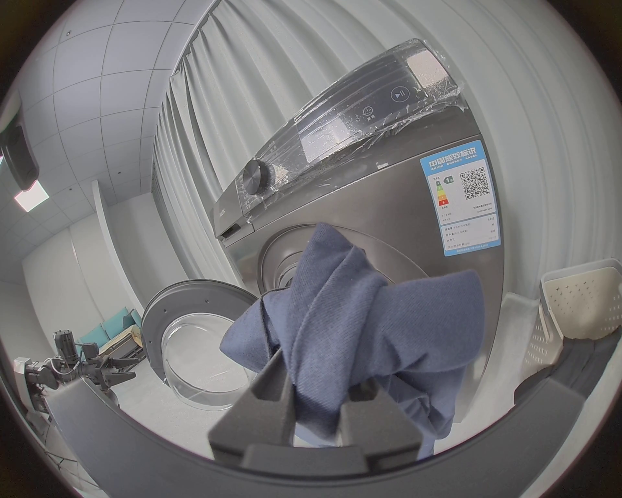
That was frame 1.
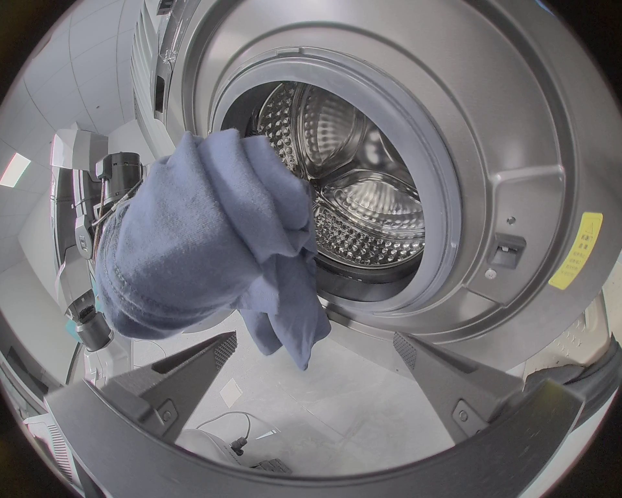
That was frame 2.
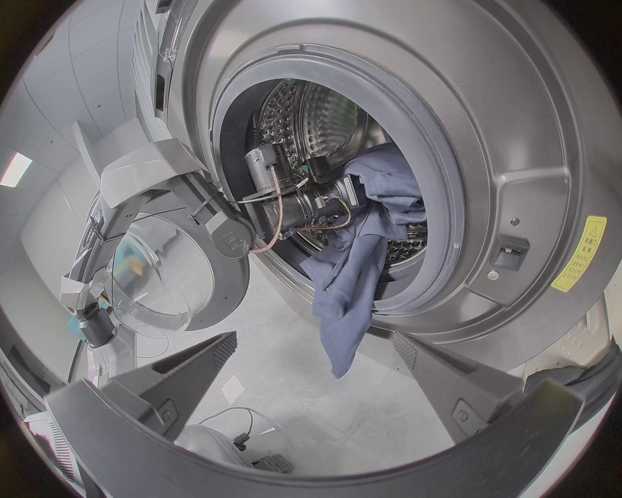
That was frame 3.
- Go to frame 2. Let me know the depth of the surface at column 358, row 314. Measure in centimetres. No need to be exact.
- approx. 25 cm
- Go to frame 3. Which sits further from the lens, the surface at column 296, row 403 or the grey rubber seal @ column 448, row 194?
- the surface at column 296, row 403
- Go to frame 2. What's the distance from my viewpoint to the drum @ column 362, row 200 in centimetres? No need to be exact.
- approx. 45 cm
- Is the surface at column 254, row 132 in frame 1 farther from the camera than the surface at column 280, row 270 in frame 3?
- yep
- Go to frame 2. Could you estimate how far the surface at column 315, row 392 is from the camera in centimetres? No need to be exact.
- approx. 40 cm
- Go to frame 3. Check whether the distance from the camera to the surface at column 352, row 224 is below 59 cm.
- yep
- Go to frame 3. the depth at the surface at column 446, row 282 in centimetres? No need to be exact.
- approx. 10 cm
